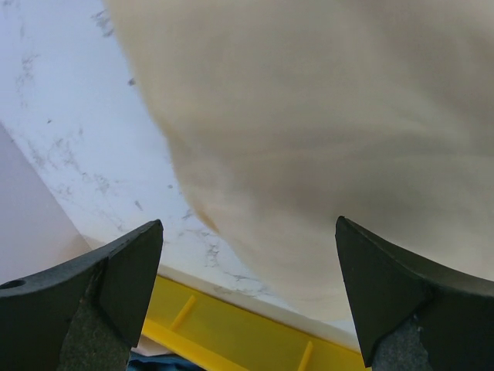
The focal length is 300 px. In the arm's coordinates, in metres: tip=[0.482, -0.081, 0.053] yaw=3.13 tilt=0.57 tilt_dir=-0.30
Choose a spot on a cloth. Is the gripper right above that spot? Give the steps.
Cloth: pixel (306, 112)
Spot straight below the gripper: (279, 185)
Offset right in the image: about 0.010 m
Offset up in the image: about 0.048 m
Image right, in the arm's axes = (cos(yaw), sin(yaw)) = (cos(3.13), sin(3.13)) = (-1.000, 0.012)
Image up, in the arm's axes = (-sin(yaw), cos(yaw)) = (-0.012, -1.000)
Move = offset right * image right + offset up * image up = 0.010 * (-1.000, 0.012) + 0.048 * (-0.012, -1.000) = (-0.011, -0.048) m
New position = tip + move = (0.482, -0.081) + (-0.011, -0.048) = (0.471, -0.129) m
Length of the move = sqrt((-0.011)^2 + (-0.048)^2) = 0.049 m
Lined up (within 0.02 m)? 0.049 >= 0.02, so no
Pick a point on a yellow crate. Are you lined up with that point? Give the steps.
Yellow crate: pixel (218, 335)
Spot straight below the gripper: (279, 185)
Offset right in the image: about -0.030 m
Offset up in the image: about -0.162 m
Image right, in the arm's axes = (cos(yaw), sin(yaw)) = (cos(3.13), sin(3.13)) = (-1.000, 0.012)
Image up, in the arm's axes = (-sin(yaw), cos(yaw)) = (-0.012, -1.000)
Move = offset right * image right + offset up * image up = -0.030 * (-1.000, 0.012) + (-0.162) * (-0.012, -1.000) = (0.032, 0.162) m
New position = tip + move = (0.482, -0.081) + (0.032, 0.162) = (0.514, 0.081) m
Length of the move = sqrt(0.032^2 + 0.162^2) = 0.165 m
Lined up (within 0.02 m)? 0.165 >= 0.02, so no
